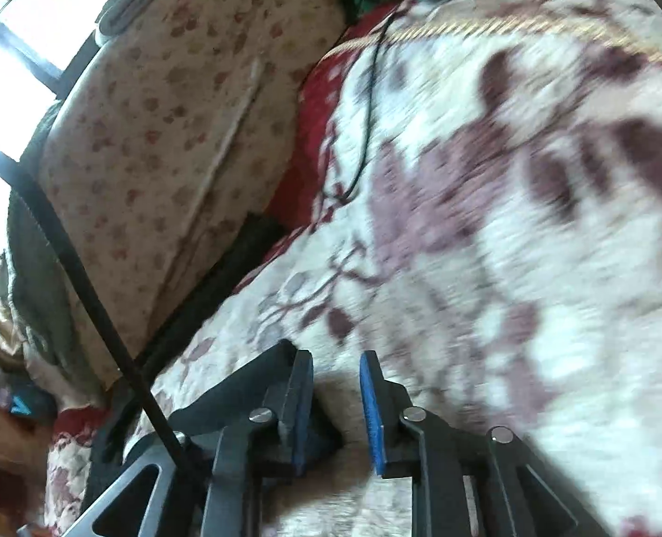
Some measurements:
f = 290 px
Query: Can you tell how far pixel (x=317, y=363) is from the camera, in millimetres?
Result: 176 millimetres.
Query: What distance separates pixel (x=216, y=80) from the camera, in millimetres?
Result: 368 millimetres.
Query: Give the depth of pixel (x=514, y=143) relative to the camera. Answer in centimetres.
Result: 7.1 centimetres.
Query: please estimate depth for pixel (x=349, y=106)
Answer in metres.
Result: 0.200 metres.
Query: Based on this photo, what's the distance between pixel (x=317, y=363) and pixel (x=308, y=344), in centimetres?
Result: 1.8 centimetres.
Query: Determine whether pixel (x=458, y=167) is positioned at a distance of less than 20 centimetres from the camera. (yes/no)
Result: Yes.
